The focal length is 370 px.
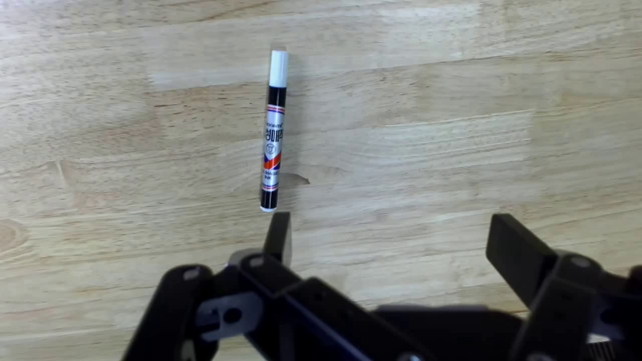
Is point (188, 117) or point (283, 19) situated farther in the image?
point (188, 117)

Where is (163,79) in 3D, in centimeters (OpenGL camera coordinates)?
(-13.5, 8.7, -31.1)

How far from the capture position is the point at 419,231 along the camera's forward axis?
393mm

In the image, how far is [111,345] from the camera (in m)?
0.420

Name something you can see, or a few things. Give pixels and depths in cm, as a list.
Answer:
- marker [273, 130]: 32.0 cm

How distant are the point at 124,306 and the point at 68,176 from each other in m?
0.154

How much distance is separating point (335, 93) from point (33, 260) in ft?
1.125

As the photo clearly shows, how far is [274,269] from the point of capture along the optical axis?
4.38 inches

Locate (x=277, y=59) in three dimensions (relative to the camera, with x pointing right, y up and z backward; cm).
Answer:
(-3.8, 10.1, -30.0)

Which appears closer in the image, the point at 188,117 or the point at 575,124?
the point at 188,117

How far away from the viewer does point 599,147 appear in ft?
1.212

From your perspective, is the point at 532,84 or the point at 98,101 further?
the point at 532,84

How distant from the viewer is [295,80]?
32.0 centimetres

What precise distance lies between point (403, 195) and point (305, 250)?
117 millimetres

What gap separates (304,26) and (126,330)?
1.234 ft

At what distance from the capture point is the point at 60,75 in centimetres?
30.4

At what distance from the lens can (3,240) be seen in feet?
1.173

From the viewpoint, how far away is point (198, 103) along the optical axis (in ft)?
1.053
